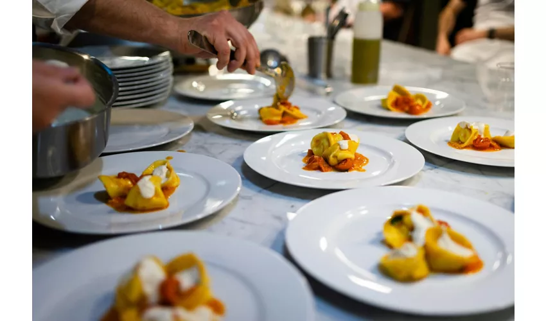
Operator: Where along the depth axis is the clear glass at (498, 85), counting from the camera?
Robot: 152 cm.
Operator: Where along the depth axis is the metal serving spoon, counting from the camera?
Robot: 136 cm.
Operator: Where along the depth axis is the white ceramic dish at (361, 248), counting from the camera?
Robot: 87 cm.
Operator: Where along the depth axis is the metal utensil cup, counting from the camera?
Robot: 162 cm.
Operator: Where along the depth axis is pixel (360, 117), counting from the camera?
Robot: 137 cm.
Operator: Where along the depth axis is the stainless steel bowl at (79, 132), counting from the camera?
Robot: 90 cm.
